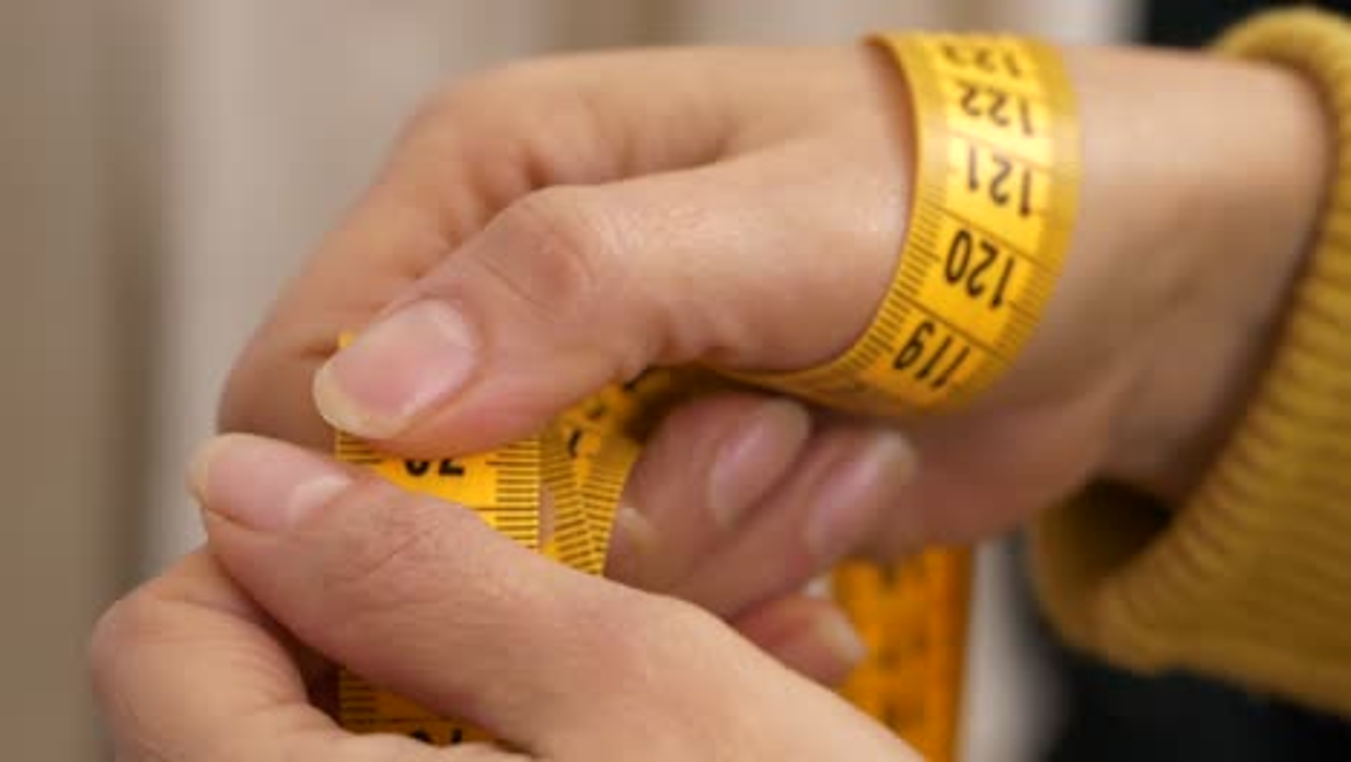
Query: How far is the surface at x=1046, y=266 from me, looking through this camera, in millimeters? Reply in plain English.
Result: The depth of the surface at x=1046, y=266 is 301 mm.
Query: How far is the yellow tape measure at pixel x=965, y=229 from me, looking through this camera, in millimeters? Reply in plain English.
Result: The depth of the yellow tape measure at pixel x=965, y=229 is 292 mm.
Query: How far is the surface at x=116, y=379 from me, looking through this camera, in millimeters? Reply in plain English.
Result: The depth of the surface at x=116, y=379 is 372 mm.
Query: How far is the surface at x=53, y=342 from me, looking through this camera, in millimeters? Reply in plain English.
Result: The depth of the surface at x=53, y=342 is 356 mm.
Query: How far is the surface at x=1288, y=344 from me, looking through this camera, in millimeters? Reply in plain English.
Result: The depth of the surface at x=1288, y=344 is 330 mm.
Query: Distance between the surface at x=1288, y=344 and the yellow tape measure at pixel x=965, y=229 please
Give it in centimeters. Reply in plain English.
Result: Going straight from the surface at x=1288, y=344 to the yellow tape measure at pixel x=965, y=229 covers 5.9 cm.
